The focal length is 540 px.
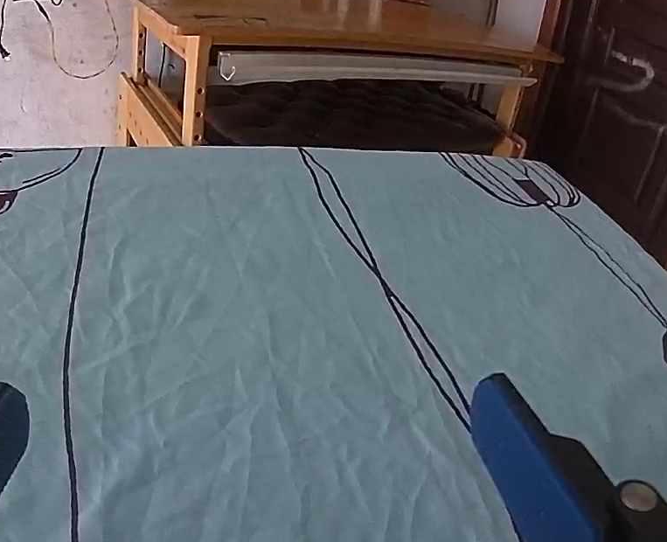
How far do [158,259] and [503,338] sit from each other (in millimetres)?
196

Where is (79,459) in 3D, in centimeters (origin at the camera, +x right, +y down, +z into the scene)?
(-9.2, 7.2, 17.5)

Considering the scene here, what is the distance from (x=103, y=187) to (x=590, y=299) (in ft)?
1.10

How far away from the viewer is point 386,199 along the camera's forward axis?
1.282ft

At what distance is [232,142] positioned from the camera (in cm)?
108.9

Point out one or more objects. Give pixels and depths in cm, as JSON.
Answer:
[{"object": "tablecloth", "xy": [243, 305], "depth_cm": 26.9}]

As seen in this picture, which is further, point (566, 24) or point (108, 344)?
point (566, 24)

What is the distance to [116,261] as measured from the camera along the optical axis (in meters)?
0.27

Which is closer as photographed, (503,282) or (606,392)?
(606,392)

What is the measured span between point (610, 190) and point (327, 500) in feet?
6.65

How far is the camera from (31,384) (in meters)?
0.20

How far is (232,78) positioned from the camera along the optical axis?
953mm

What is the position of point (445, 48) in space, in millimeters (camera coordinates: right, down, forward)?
(287, -529, 1208)

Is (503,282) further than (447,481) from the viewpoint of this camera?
Yes

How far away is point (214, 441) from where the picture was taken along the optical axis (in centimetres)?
19.9

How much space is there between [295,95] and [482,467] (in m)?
1.26

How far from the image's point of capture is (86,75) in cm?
135.6

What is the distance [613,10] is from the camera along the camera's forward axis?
1.65 metres
